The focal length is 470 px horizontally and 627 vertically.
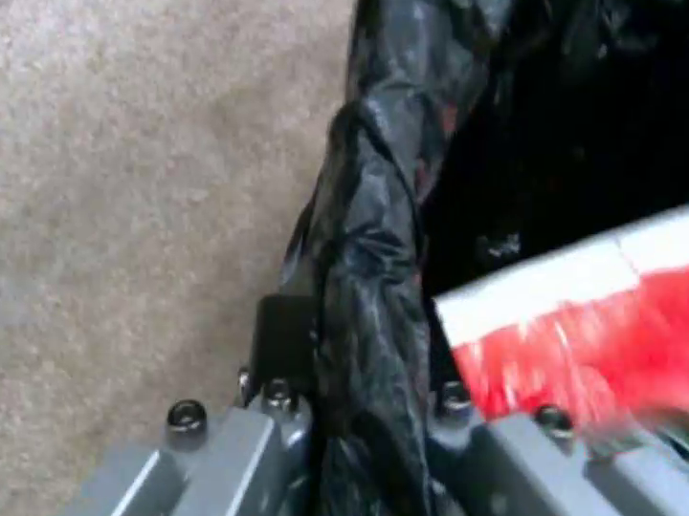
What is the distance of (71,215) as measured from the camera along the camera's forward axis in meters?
0.290

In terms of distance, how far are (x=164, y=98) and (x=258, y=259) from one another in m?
0.115

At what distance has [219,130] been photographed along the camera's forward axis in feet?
1.119

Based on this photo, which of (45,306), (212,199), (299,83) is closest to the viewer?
(45,306)

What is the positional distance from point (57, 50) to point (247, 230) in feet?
0.549

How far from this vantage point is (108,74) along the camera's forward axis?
12.89 inches

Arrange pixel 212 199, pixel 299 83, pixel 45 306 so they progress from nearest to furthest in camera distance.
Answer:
pixel 45 306
pixel 212 199
pixel 299 83

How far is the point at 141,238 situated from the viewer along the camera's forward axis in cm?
29.9

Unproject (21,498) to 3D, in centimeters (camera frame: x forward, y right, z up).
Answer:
(23.3, -17.5, -9.8)

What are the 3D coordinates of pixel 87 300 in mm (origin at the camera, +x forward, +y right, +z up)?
(277, -159, -20)

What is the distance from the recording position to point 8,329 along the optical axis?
0.258 meters

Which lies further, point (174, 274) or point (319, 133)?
point (319, 133)

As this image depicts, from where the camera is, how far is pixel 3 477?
233 mm

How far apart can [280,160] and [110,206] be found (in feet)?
0.398

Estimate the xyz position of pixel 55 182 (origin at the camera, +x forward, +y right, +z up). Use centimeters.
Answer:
(29.3, -18.9, 3.7)

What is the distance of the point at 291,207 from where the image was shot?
0.339 m

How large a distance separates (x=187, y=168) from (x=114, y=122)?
5.6 centimetres

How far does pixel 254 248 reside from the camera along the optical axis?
321 millimetres

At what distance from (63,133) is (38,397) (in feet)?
0.443

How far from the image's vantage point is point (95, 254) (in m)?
0.287

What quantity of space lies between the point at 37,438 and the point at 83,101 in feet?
0.568

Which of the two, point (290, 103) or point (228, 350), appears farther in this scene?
point (290, 103)

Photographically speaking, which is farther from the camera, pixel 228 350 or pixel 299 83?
pixel 299 83
